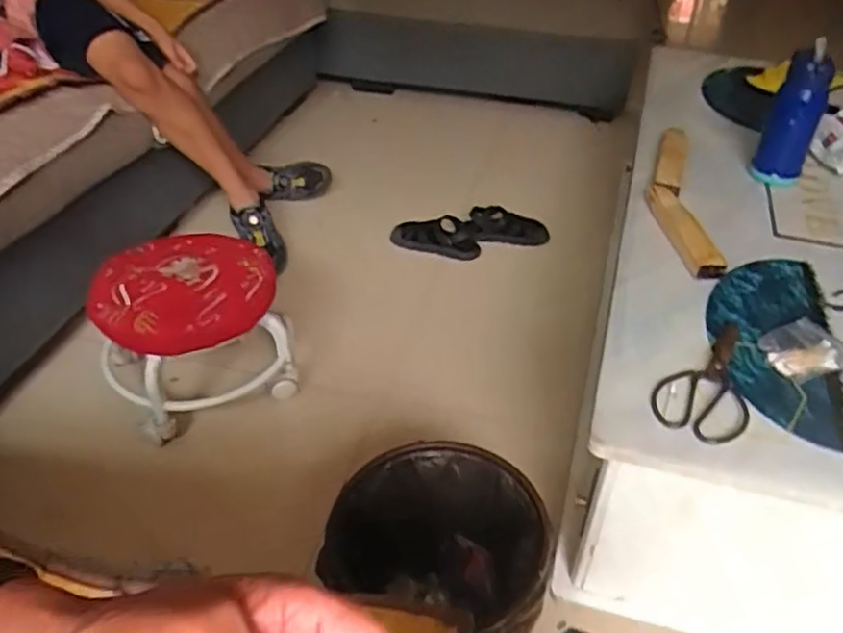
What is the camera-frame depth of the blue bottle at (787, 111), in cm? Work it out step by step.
Edge pixels: (825, 38), (767, 184)
Physical size across the view ≈ 25.9 cm
Size in pixels = √((825 - 767)² + (184 - 38)²) = 157 px
Focal length ≈ 690 px
Distance = focal length · physical size / size in pixels = 690 · 25.9 / 157 = 113.8 cm
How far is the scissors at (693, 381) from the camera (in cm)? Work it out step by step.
Edge pixels: (722, 327), (721, 445)
Physical size across the view ≈ 13.4 cm
Size in pixels = √((722 - 721)² + (445 - 327)²) = 118 px
Distance = focal length · physical size / size in pixels = 690 · 13.4 / 118 = 78.4 cm
